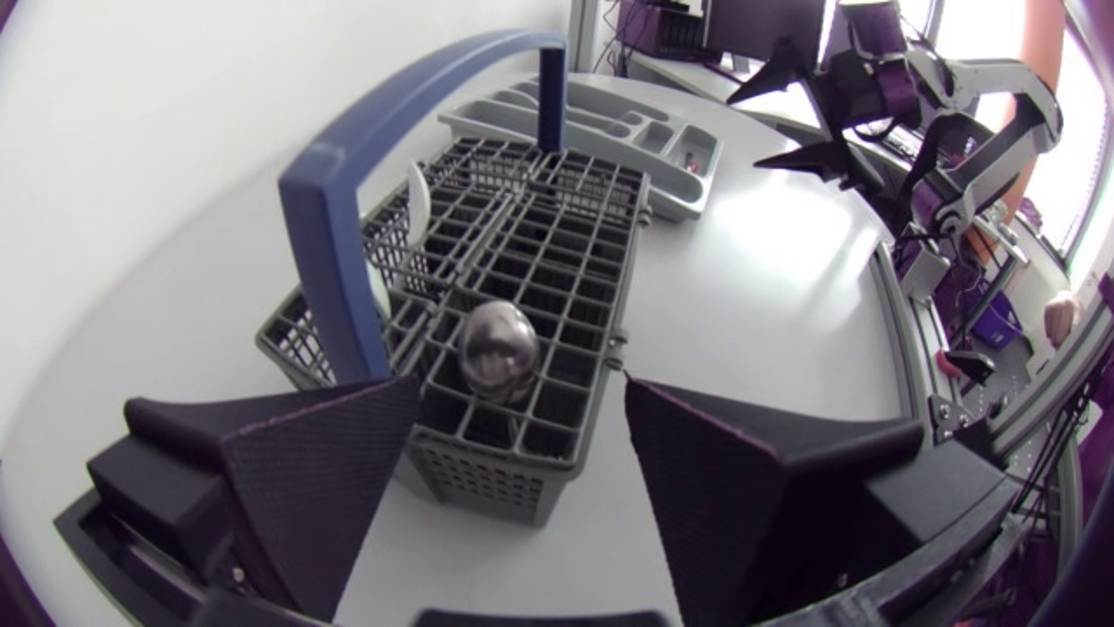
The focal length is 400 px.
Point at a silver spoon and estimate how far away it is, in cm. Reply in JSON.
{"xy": [496, 349], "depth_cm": 11.8}
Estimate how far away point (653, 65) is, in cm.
113.7
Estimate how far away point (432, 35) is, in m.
0.716
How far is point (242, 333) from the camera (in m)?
0.278
